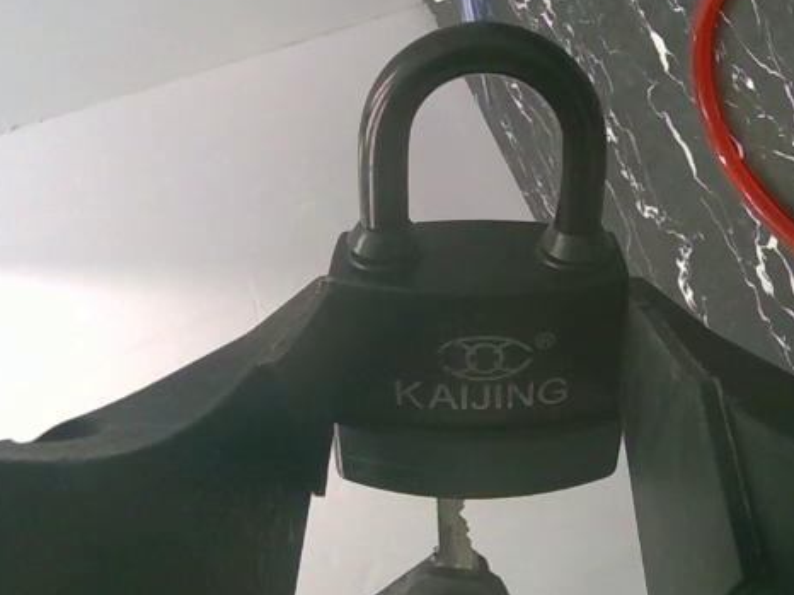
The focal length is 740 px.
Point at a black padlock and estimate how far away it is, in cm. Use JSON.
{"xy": [479, 302], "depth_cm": 12.9}
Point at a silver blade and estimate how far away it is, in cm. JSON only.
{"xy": [454, 541], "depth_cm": 17.2}
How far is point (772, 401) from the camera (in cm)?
8.2
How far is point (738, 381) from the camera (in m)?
0.09
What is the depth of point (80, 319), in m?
0.79
